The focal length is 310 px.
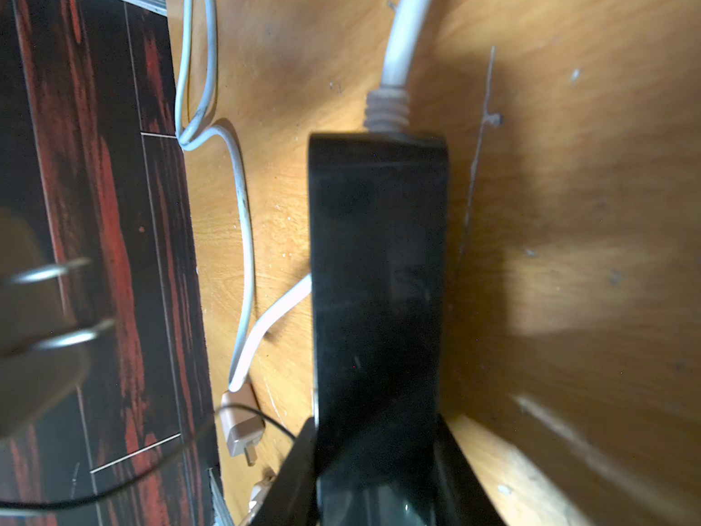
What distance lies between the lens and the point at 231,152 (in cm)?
24.6

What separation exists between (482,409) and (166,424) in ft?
1.903

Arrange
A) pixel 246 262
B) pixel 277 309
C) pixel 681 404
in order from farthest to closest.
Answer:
pixel 246 262 → pixel 277 309 → pixel 681 404

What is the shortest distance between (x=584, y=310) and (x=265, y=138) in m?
0.197

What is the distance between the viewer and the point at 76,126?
1.412 ft

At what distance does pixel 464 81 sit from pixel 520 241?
0.147 ft

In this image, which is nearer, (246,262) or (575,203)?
(575,203)

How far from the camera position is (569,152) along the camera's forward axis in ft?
0.224

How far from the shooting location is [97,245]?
452 mm

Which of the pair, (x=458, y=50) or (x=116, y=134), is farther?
(x=116, y=134)

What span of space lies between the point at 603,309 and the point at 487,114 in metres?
0.054

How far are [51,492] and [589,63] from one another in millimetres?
681

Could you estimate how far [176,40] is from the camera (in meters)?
0.382

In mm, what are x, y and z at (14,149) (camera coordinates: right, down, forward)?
(-419, -133, 399)

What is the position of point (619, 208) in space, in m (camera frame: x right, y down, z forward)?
(0.058, -0.011, 0.063)

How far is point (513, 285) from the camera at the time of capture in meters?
0.082

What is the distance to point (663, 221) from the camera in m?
0.058

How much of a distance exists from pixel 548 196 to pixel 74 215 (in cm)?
56.3

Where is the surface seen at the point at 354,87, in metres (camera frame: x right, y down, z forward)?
(0.002, -0.069, 0.127)

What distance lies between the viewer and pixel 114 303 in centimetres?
46.8

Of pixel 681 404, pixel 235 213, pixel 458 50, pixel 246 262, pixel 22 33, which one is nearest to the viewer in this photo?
pixel 681 404

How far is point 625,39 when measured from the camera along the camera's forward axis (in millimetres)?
59

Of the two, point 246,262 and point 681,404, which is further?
point 246,262
